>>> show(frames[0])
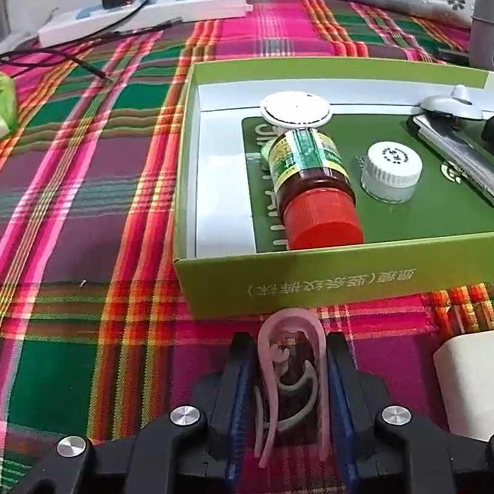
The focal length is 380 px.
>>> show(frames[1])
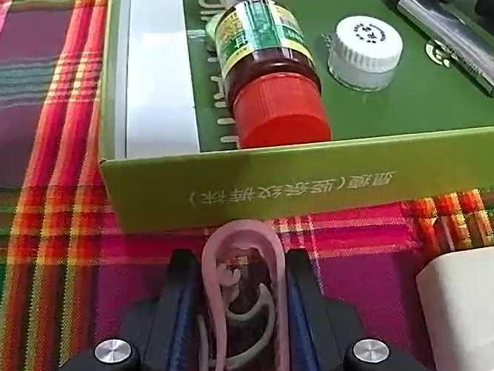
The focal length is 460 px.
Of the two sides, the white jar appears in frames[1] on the right.
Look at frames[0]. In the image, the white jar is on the right.
